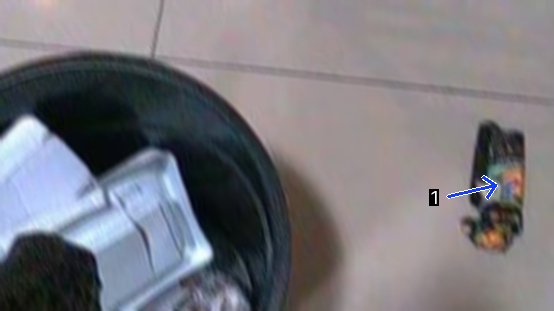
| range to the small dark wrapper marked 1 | 66.7 cm |
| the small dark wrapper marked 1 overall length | 12.0 cm |
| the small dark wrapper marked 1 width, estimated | 5.2 cm |
